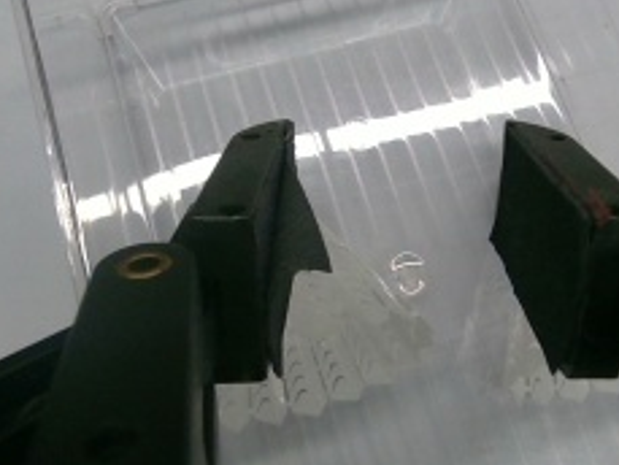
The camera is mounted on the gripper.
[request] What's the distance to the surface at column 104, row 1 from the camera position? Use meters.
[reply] 0.219 meters
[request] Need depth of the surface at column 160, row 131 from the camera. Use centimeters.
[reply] 20.8 centimeters
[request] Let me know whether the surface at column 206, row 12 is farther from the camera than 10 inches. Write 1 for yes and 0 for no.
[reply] 0
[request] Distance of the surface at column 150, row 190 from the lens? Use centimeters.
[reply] 20.3 centimeters
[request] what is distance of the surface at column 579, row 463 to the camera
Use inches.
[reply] 7.1 inches
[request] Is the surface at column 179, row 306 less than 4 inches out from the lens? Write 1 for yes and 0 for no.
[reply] 1
